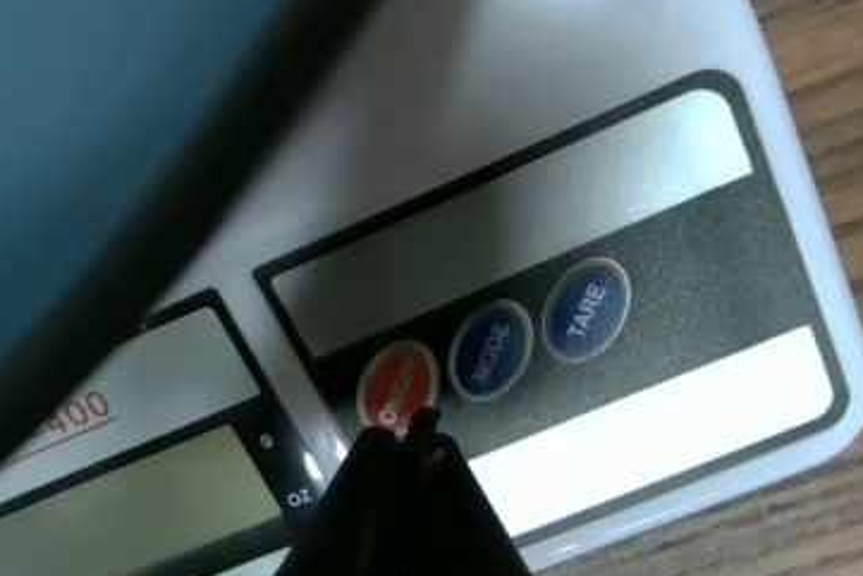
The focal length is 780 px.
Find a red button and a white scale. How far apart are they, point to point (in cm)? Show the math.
Red button: at (400, 381), depth ≈ 11.0 cm
White scale: at (522, 249), depth ≈ 10.4 cm
Difference in the image plane ≈ 2.5 cm
Depth difference = 11.0 - 10.4 = 0.6 cm
Total distance = sqrt(difference in the image plane^2 + depth difference^2) = sqrt(2.5^2 + 0.6^2) = 2.6 cm
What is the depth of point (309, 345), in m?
0.11
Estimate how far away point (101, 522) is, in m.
0.12
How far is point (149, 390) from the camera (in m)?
0.11
